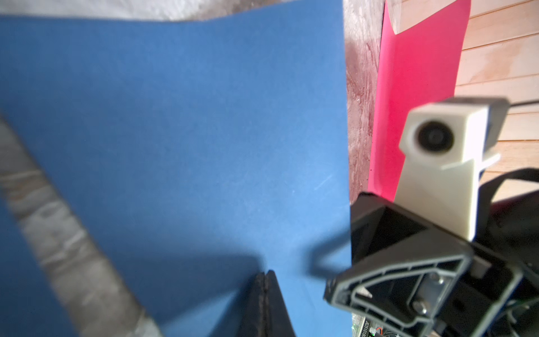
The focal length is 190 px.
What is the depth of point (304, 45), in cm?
7.6
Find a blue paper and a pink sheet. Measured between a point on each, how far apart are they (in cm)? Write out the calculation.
Blue paper: at (180, 127), depth: about 5.8 cm
Pink sheet: at (420, 54), depth: about 28.5 cm
Offset across the image: about 30.0 cm
Depth offset = 28.5 - 5.8 = 22.7 cm
Total distance = sqrt(offset across the image^2 + depth offset^2) = sqrt(30.0^2 + 22.7^2) = 37.6 cm
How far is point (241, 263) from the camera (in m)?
0.083
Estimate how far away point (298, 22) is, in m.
0.073
